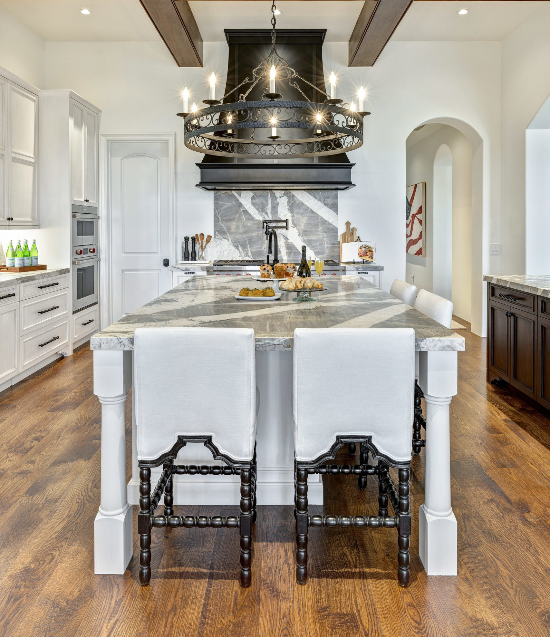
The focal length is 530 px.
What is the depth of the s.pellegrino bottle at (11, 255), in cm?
475.4
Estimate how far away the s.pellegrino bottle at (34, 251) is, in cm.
506.6
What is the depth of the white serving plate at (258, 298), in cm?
280.3
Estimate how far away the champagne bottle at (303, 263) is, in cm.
332.2
